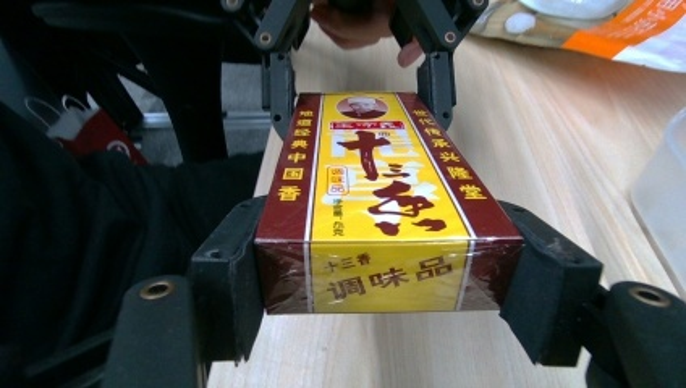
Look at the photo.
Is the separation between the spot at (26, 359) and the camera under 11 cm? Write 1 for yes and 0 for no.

0

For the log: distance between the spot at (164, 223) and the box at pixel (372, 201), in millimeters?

234 mm.

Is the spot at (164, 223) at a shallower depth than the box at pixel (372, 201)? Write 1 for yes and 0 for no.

0

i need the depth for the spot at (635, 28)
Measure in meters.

0.272 m.

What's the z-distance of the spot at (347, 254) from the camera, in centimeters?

7.3 cm.

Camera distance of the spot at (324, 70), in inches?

12.6 in.

